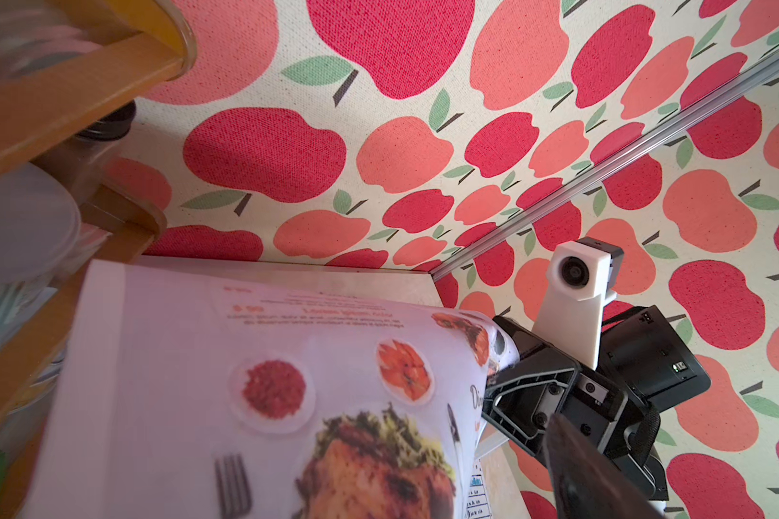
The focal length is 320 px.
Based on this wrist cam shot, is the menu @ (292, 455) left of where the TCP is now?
yes
